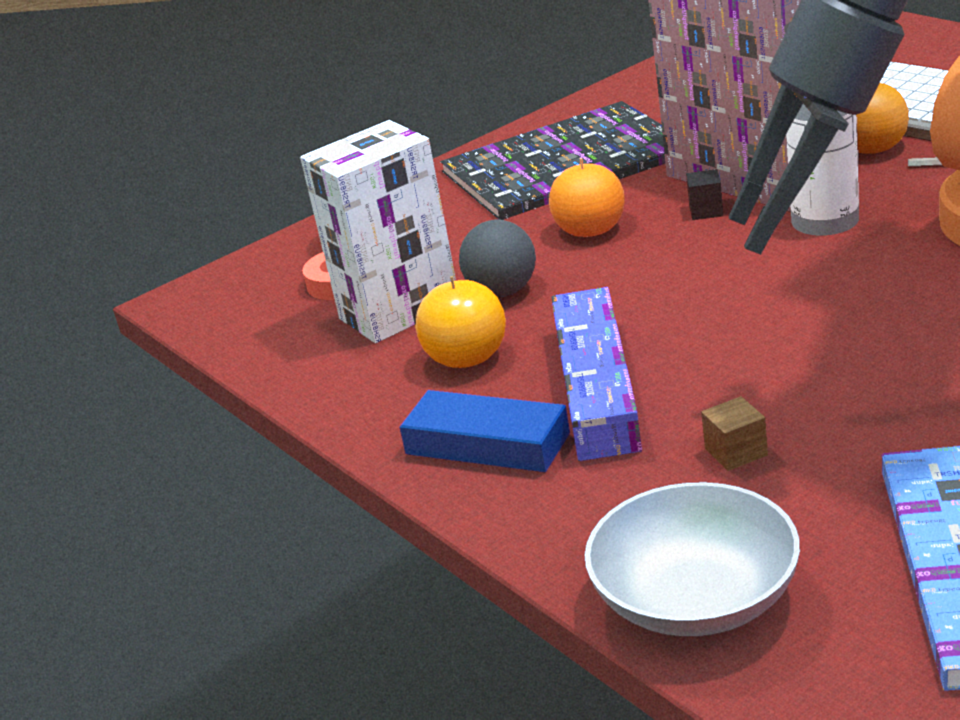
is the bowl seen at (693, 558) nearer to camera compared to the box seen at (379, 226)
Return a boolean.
True
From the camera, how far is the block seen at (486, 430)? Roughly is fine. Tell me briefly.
Roughly 1.1 m.
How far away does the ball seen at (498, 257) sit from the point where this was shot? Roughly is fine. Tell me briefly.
Close to 1.2 m.
